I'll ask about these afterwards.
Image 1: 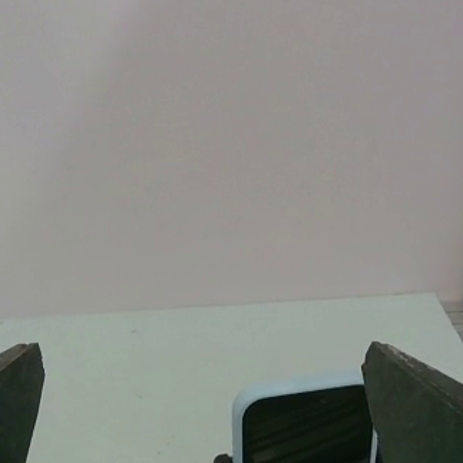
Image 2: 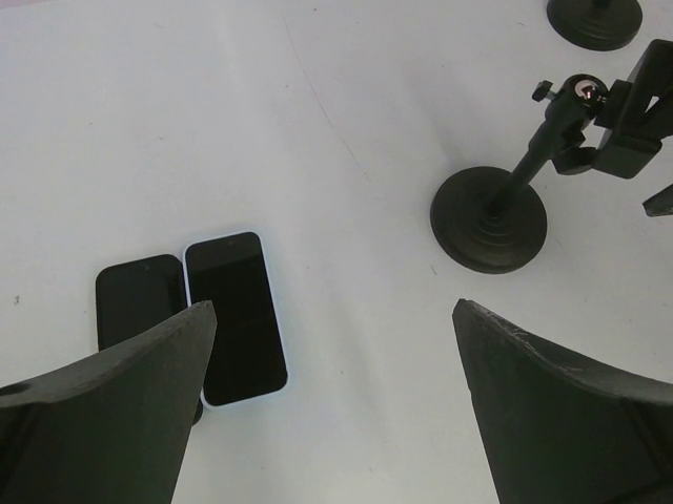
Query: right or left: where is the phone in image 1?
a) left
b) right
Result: b)
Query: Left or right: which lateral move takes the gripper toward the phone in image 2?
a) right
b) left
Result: b)
